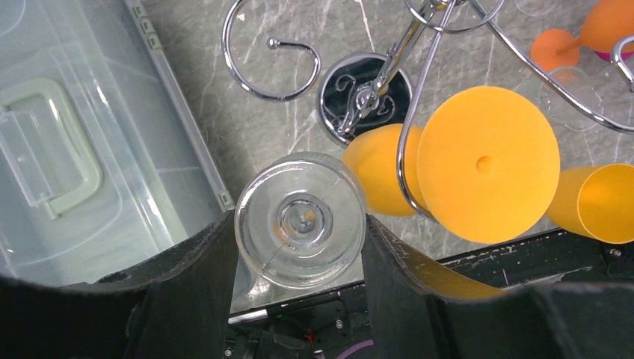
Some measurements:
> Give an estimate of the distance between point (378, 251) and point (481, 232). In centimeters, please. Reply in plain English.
approx 7.8 cm
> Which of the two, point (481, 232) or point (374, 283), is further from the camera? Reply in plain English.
The more distant is point (481, 232).
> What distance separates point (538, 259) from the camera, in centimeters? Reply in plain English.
It's about 49.9 cm away.
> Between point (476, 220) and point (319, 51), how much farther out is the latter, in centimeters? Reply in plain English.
Around 33.1 cm, I think.
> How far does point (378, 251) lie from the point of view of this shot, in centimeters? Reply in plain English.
It's roughly 10.3 cm from the lens.
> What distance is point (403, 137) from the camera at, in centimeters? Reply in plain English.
Approximately 16.1 cm.
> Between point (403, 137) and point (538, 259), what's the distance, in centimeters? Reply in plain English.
approx 47.7 cm
